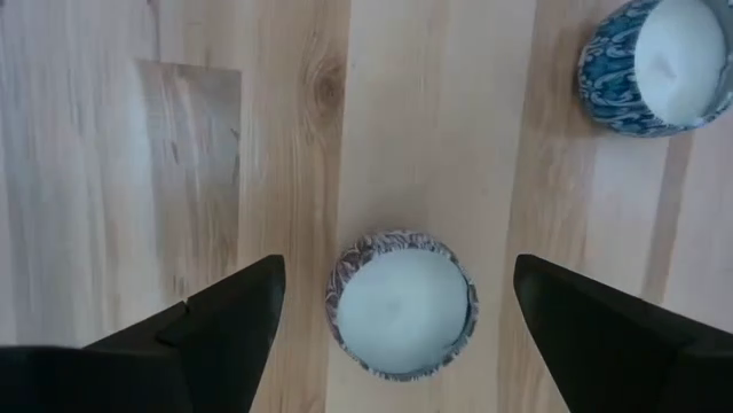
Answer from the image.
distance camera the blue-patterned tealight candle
15.7 centimetres
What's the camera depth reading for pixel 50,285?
13.8 centimetres
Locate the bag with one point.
no bag in this image
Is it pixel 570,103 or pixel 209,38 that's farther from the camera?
pixel 570,103
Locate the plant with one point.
plant not visible
